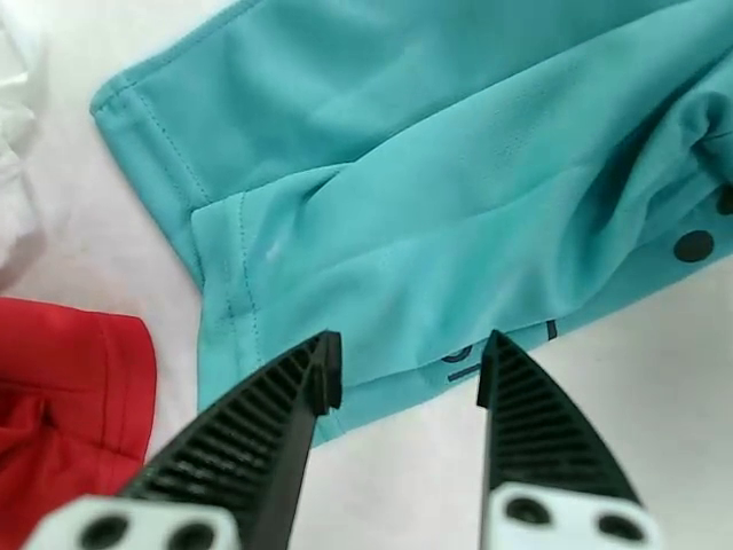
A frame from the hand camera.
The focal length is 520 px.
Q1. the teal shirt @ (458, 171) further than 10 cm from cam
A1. Yes

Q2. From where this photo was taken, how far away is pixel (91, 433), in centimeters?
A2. About 18.9 cm

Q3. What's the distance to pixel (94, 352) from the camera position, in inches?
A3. About 6.8 in

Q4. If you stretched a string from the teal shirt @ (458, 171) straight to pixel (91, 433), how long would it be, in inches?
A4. About 6.3 in

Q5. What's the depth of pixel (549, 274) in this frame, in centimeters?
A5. About 17.2 cm

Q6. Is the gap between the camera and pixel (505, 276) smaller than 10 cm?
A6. No

